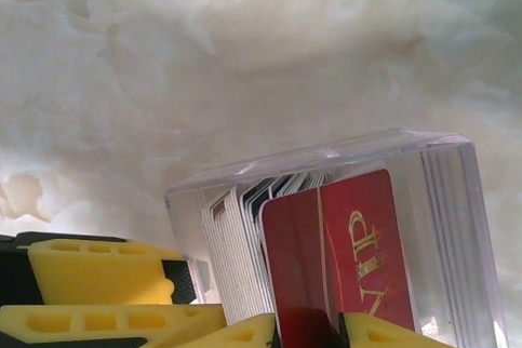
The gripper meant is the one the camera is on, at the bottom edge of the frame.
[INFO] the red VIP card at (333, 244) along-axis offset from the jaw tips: 0.4 inches.
